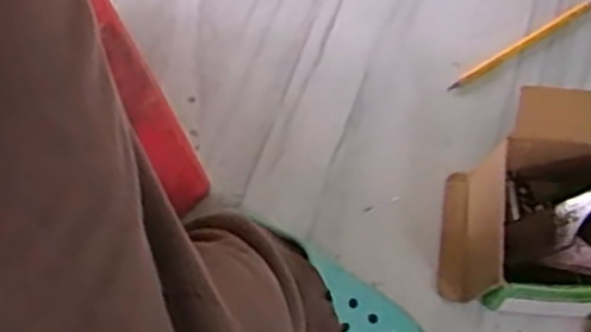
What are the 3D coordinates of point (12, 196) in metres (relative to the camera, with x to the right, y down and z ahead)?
(-0.084, 0.009, 0.244)

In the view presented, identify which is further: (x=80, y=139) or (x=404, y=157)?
(x=404, y=157)

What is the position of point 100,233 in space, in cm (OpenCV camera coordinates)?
(-6.1, 2.1, 25.9)

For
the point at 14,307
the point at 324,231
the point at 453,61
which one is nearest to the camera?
the point at 14,307

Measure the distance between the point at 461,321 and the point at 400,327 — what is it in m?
0.07

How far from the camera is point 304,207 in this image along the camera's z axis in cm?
74.5

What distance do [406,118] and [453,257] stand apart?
0.15 m

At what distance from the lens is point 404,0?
2.741ft

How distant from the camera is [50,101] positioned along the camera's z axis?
0.876 ft

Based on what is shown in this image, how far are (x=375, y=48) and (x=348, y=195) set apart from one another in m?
0.16

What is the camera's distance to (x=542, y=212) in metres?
0.69

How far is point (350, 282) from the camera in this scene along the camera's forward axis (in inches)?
27.02

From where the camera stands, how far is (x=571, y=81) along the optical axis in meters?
0.73

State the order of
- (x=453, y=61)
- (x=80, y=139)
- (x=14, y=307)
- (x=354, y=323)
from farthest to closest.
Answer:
(x=453, y=61)
(x=354, y=323)
(x=80, y=139)
(x=14, y=307)

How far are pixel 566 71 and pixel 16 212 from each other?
2.002 feet

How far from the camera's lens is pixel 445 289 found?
2.367 feet

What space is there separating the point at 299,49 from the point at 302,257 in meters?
0.24

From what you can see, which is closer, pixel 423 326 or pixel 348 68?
pixel 423 326

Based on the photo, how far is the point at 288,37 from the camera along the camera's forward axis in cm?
81.5

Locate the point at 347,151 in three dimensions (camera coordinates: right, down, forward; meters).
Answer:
(0.049, -0.014, 0.775)

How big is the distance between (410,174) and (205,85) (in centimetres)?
21.9

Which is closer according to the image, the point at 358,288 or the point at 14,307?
the point at 14,307

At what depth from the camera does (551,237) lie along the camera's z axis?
26.43 inches
